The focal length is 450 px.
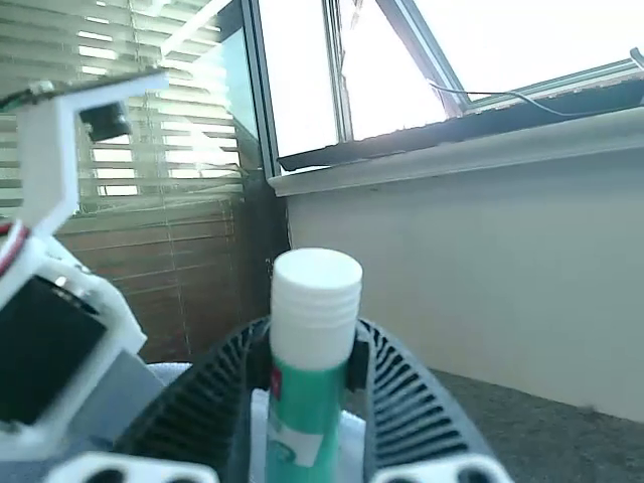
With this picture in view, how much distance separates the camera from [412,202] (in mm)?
553

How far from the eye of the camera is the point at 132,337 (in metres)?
0.13

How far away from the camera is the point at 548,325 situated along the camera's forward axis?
452 mm

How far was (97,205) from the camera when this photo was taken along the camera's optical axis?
0.62m

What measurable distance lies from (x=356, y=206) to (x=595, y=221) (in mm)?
304

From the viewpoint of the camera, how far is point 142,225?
2.155 ft

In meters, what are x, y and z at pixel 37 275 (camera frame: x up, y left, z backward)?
(-0.008, 0.075, -0.115)

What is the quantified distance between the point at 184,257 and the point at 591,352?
21.39 inches

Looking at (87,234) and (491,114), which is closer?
(491,114)

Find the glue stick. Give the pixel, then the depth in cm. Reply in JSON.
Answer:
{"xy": [307, 351], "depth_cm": 11.0}

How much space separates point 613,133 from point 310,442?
35.4 centimetres

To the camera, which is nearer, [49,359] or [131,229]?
[49,359]

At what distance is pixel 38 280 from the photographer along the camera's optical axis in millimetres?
114

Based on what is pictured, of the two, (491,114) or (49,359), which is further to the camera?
(491,114)

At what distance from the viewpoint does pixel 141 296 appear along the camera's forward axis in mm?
653

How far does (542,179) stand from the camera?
43.0 cm

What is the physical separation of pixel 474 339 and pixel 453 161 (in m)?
0.21

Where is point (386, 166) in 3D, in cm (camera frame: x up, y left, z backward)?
(8.7, -6.2, -52.3)
